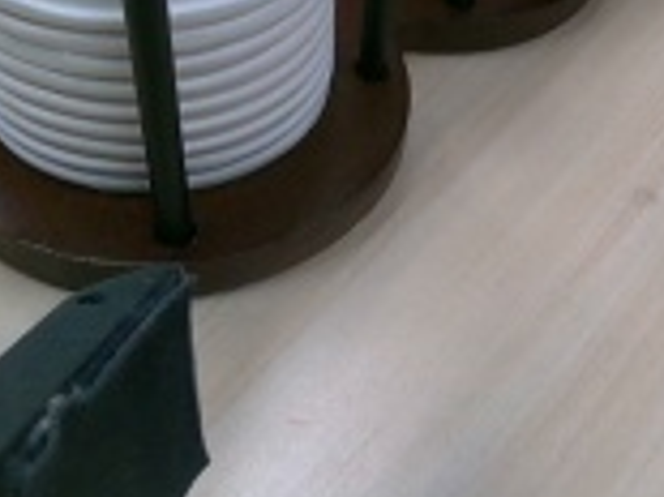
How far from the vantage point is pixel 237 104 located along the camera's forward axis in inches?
7.20

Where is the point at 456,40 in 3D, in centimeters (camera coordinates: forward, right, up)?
(24.0, 3.3, 5.4)

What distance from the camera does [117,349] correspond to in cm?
8.5

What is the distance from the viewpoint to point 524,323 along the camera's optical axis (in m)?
0.19

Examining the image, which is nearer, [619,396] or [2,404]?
[2,404]

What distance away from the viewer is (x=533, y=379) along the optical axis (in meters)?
0.18

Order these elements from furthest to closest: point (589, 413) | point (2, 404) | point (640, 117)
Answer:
point (640, 117) > point (589, 413) > point (2, 404)

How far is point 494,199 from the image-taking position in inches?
8.38

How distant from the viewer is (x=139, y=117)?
0.533 feet

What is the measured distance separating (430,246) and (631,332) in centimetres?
4.7

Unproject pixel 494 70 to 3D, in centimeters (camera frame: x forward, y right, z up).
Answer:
(24.2, 4.3, 4.7)

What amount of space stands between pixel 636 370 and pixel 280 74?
9.3 centimetres

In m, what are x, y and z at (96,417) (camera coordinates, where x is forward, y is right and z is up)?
(0.079, -0.019, -0.014)

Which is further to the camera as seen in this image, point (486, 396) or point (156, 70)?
point (486, 396)

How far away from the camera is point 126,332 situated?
8.8 cm

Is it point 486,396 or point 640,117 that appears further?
point 640,117

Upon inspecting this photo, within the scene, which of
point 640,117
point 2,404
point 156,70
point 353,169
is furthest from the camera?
point 640,117

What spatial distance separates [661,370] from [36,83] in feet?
0.44

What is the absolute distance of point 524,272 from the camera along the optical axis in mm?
200

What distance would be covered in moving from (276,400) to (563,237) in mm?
76

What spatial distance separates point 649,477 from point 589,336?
0.03 metres

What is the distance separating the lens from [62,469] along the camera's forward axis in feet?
0.24

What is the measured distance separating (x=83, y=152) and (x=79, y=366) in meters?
0.11
